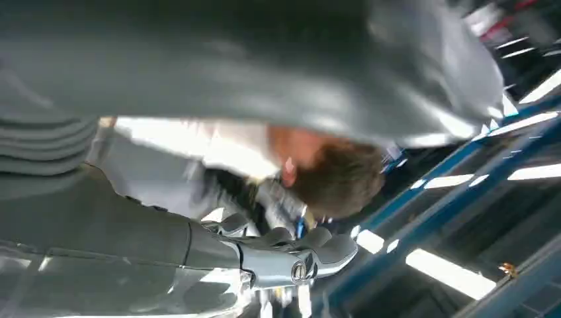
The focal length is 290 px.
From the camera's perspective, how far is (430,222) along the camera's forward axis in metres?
3.420

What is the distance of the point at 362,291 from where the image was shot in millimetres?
3318

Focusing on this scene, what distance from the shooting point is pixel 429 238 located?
3444mm
